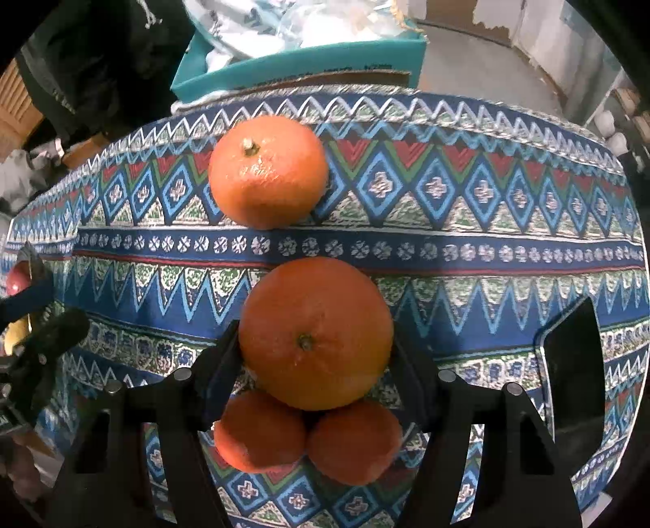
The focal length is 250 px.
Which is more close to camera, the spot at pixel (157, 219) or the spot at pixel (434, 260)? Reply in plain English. Between the spot at pixel (157, 219) and the spot at pixel (434, 260), the one more in the foreground is the spot at pixel (434, 260).
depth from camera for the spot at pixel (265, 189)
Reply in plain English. The spot at pixel (265, 189) is at a depth of 10.8 centimeters.
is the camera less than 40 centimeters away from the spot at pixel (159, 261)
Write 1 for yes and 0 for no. 1
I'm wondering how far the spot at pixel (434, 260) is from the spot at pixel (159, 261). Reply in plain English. The spot at pixel (434, 260) lies at a distance from the spot at pixel (159, 261) of about 18.1 centimeters.
